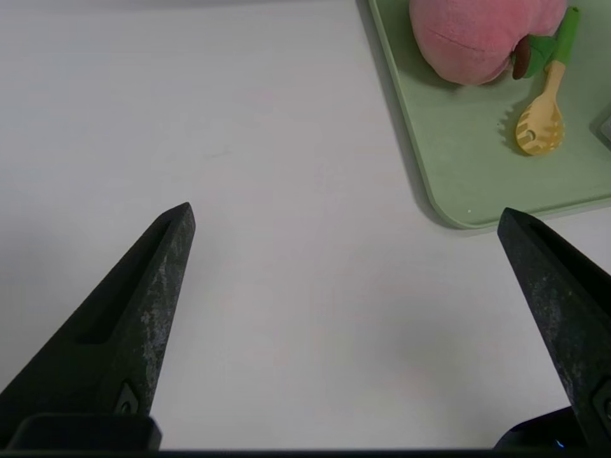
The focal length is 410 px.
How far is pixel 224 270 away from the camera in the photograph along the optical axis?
0.920 feet

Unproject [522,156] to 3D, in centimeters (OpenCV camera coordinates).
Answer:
(18.3, -6.1, 34.1)

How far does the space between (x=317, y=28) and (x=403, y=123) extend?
0.11 metres

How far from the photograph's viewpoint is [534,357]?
301 mm

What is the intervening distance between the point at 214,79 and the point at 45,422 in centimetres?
29.3

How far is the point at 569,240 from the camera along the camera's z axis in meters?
0.33

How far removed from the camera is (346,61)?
33.8 centimetres

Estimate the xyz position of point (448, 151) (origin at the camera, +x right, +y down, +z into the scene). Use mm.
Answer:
(116, -62, 330)

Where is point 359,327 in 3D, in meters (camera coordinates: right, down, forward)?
(0.038, 0.069, 0.286)

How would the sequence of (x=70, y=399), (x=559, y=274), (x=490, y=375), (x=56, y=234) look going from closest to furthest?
(x=70, y=399), (x=559, y=274), (x=56, y=234), (x=490, y=375)

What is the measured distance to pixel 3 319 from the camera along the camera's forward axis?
0.826 feet

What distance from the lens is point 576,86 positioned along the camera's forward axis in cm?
37.1

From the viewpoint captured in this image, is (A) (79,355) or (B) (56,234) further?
(B) (56,234)

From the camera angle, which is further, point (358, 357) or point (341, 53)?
point (341, 53)

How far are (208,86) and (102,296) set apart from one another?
258mm

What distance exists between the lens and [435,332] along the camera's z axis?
294 mm

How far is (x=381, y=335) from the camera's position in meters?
0.29

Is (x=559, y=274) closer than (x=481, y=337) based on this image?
Yes

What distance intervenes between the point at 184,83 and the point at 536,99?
288 millimetres

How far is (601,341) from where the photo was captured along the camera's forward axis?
0.08m

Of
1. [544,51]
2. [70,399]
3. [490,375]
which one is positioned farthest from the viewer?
[544,51]

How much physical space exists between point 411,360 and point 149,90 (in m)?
0.27

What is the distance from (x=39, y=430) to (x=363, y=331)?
0.24 meters
